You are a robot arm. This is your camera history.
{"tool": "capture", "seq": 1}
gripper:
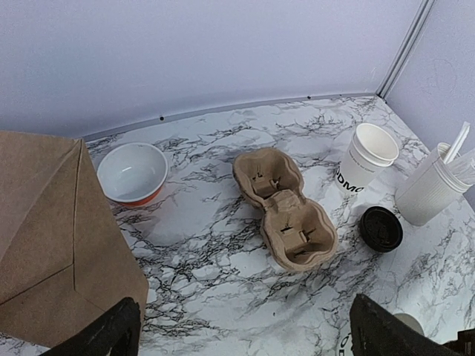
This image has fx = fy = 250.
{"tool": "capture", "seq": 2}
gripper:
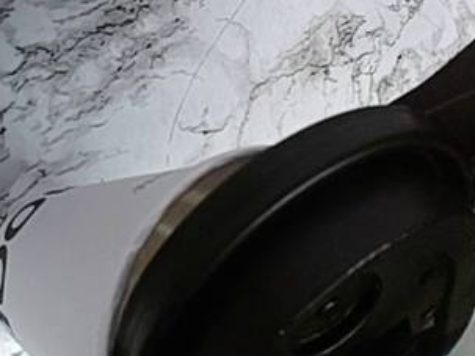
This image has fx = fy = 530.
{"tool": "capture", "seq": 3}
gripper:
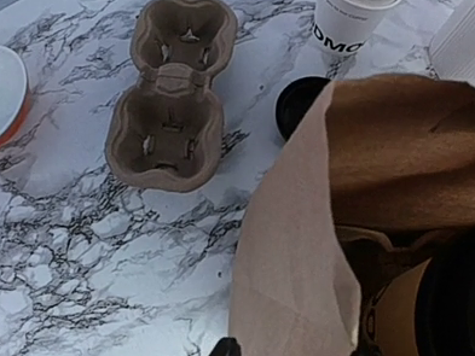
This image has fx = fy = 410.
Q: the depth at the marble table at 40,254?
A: 0.376 m.
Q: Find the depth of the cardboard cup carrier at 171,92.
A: 0.377 m.
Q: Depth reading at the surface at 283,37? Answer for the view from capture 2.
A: 0.292 m.
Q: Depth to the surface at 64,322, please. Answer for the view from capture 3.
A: 0.360 m.
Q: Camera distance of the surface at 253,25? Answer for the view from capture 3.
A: 0.454 m.
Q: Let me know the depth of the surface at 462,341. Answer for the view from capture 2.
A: 0.497 m.
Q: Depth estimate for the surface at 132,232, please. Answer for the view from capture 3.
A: 0.387 m.
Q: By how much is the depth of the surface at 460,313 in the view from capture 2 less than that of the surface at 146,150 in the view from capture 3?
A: 0.288 m.
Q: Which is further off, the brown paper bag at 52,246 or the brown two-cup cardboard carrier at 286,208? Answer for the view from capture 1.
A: The brown two-cup cardboard carrier.
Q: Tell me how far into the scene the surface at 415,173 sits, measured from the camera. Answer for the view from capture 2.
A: 0.092 m.
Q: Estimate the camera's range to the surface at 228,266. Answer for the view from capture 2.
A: 0.083 m.
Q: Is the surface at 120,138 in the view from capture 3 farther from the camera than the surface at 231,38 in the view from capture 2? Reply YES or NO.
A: YES.
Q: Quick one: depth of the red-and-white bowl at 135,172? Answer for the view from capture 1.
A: 0.402 m.
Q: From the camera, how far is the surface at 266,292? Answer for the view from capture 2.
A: 0.081 m.
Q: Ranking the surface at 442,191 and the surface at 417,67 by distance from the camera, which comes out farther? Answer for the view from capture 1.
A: The surface at 417,67.
